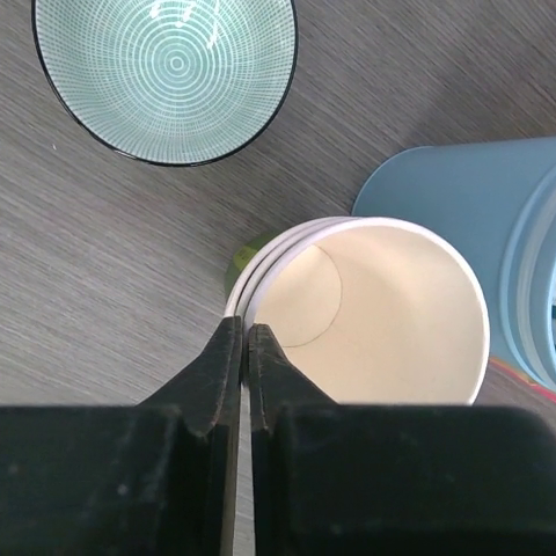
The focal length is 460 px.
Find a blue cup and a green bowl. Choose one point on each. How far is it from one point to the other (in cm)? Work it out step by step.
Blue cup: at (507, 202), depth ≈ 17.0 cm
Green bowl: at (175, 81), depth ≈ 23.8 cm
Offset across the image ≈ 15.6 cm
Depth offset = 23.8 − 17.0 = 6.8 cm
Distance = √(offset across the image² + depth offset²) = √(15.6² + 6.8²) = 17.0 cm
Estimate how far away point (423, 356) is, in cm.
17.8
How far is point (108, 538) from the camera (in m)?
0.03
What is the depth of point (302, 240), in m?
0.14
